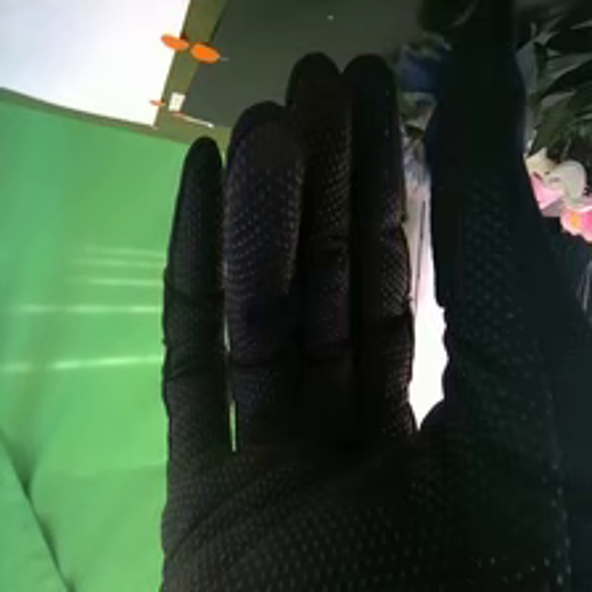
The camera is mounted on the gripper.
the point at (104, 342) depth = 1048 mm.
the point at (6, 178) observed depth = 935 mm.
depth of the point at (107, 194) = 1048 mm.
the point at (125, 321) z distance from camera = 1058 mm.
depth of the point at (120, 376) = 1057 mm.
